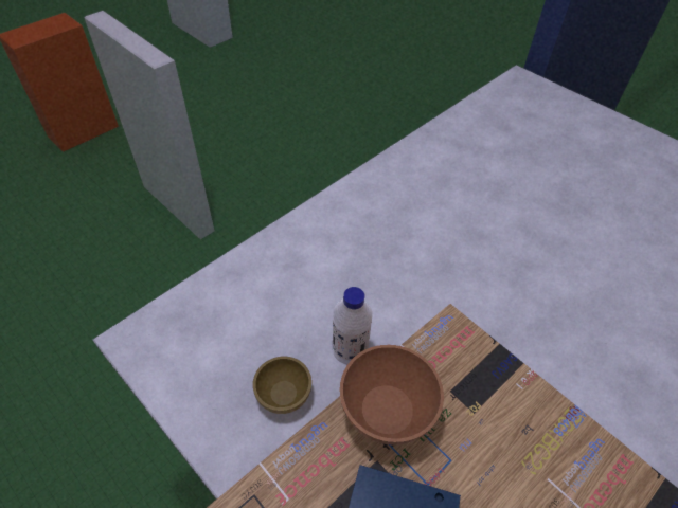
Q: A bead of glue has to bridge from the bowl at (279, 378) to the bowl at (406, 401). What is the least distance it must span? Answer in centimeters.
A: about 4.8 cm
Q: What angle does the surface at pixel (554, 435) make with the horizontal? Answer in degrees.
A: about 0°
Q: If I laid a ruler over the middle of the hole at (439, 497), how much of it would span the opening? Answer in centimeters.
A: about 1.1 cm
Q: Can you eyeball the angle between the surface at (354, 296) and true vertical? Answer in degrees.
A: about 90°
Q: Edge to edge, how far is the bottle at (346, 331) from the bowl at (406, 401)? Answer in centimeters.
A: about 1.8 cm
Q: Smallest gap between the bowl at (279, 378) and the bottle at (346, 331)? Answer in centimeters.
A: about 5.7 cm
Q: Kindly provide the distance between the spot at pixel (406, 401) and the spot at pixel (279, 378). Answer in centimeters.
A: about 19.6 cm
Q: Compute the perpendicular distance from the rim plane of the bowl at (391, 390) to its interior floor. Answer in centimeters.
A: about 6.3 cm
